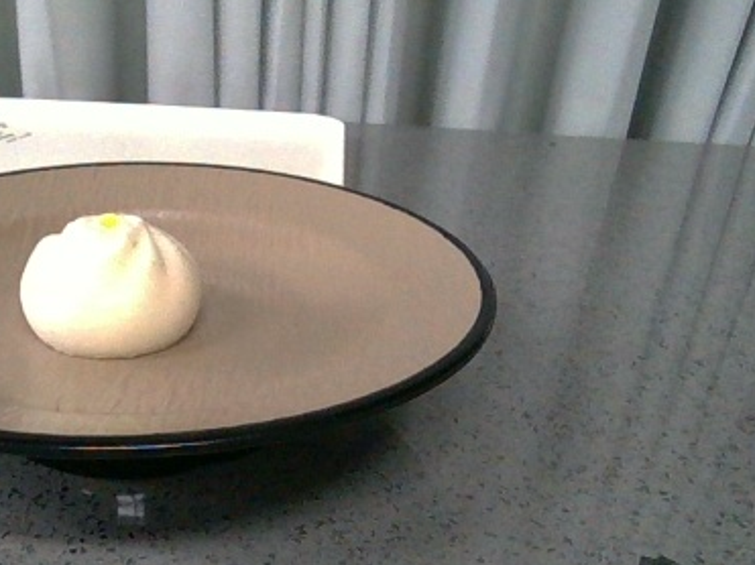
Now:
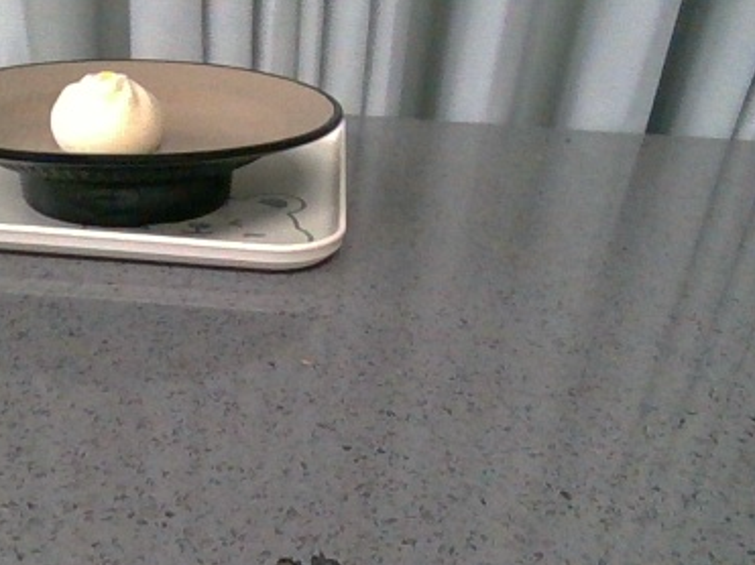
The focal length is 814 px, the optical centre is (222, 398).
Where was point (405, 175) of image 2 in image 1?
[400, 173]
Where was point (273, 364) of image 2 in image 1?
hidden
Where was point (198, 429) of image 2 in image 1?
hidden
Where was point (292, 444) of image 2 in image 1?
hidden
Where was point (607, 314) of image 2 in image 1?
[575, 285]
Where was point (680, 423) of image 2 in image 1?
[630, 369]
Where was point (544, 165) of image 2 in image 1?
[530, 164]
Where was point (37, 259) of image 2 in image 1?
hidden
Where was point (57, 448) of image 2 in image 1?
hidden
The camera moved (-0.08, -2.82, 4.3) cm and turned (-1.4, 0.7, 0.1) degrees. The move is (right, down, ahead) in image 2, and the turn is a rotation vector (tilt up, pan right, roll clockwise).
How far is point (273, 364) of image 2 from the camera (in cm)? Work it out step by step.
Match in image 1: hidden, so can't triangulate
Depth by eye ≈ 30.3 cm
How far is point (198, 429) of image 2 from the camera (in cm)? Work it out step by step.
Match in image 1: hidden, so can't triangulate
Depth by eye ≈ 26.4 cm
